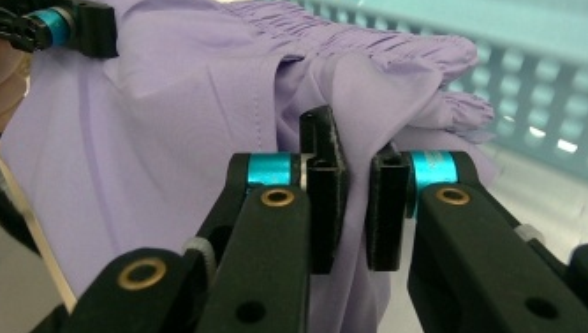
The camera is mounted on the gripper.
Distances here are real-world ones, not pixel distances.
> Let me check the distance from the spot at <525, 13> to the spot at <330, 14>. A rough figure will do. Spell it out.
one hundred sixty-three millimetres
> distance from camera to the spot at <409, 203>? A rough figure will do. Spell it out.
eighty-seven millimetres
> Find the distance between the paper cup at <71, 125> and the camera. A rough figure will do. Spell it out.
paper cup not visible
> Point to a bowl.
bowl not visible
